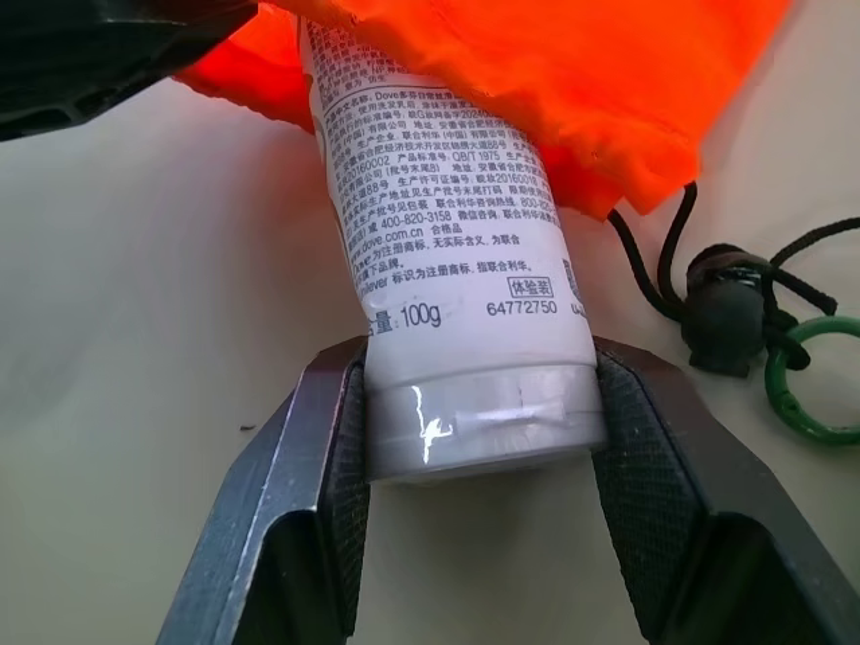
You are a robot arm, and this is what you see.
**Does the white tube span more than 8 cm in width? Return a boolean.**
false

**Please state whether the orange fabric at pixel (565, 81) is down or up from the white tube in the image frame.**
up

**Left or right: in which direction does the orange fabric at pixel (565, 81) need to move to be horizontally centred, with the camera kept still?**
left

